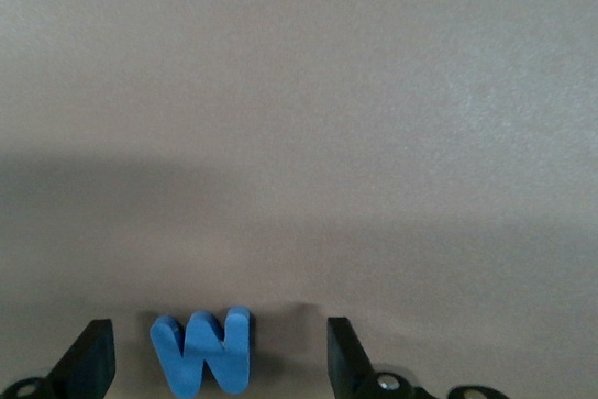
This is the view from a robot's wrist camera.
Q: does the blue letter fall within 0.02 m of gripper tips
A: yes
